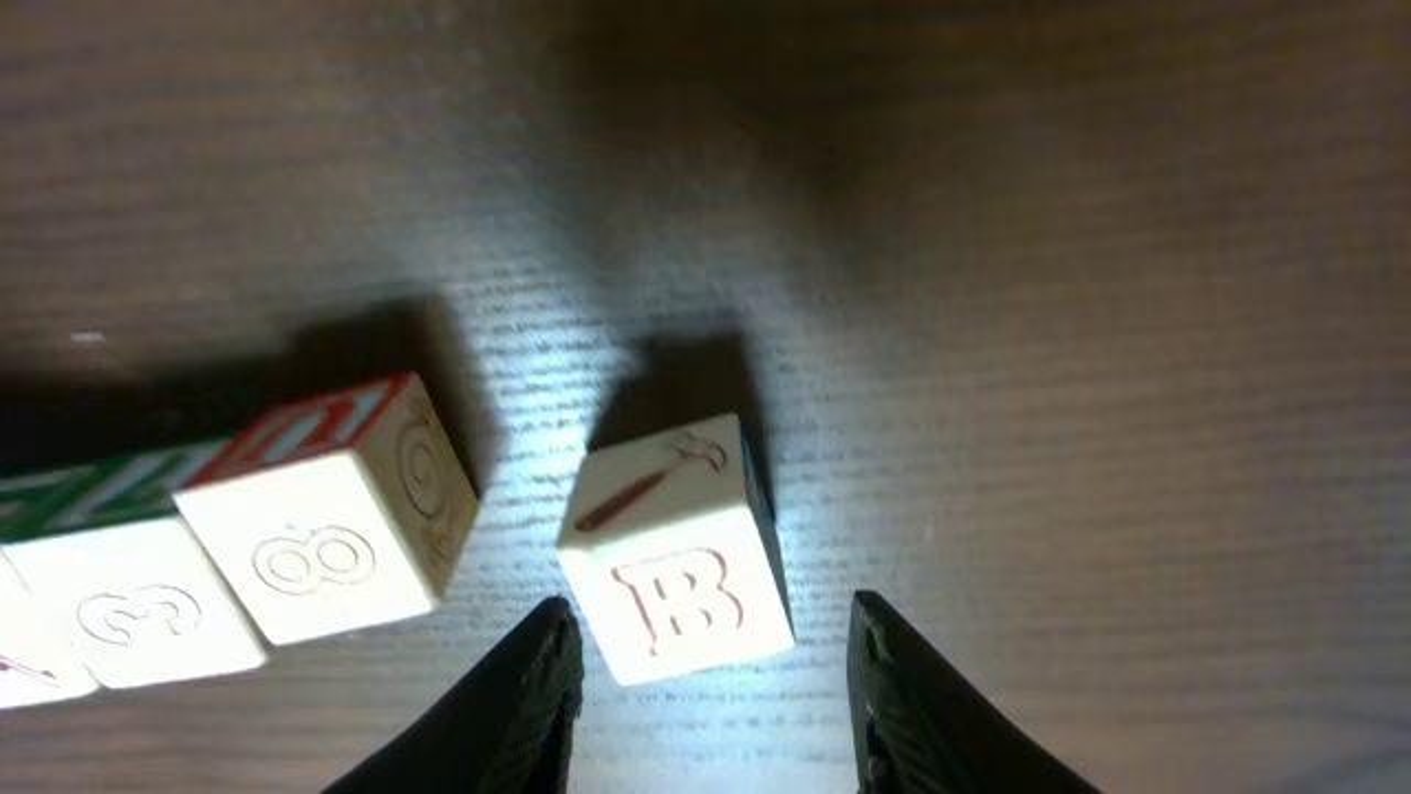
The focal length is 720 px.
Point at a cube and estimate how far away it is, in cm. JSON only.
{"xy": [115, 570], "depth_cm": 10.9}
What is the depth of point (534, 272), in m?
0.120
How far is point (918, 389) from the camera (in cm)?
13.0
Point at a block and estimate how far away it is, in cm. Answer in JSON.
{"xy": [669, 548], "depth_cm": 10.5}
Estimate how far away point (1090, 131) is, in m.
0.111
